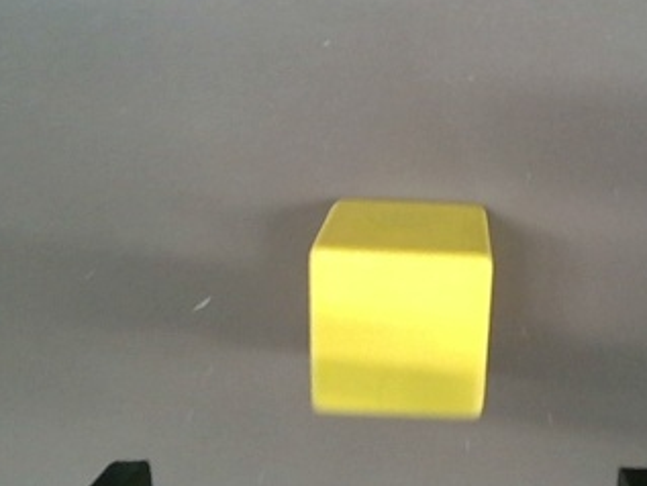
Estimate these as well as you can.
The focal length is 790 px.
Depth to point x=139, y=213, please. In inches, please. A rough figure will do.
11 in.

Which is nearer in depth, point x=362, y=348 or point x=52, y=293?
Point x=362, y=348.

Please report the distance between the lens and point x=133, y=442. In inches, please. A rough figure will do.
12 in.

For this image, is point x=592, y=391 less than 6 in away from the camera? (yes/no)
No.

